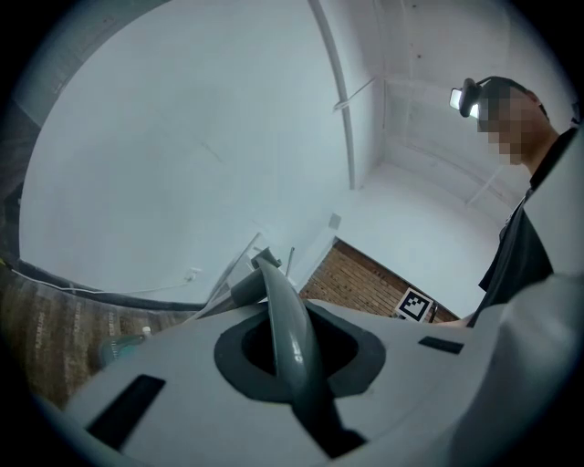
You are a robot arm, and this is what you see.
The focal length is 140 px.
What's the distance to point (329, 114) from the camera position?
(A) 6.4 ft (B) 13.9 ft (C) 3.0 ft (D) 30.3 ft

C

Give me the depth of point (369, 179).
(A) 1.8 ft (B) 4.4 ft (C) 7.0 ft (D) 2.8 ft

C

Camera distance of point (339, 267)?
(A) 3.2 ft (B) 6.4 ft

B

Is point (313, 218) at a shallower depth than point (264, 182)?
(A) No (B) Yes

A

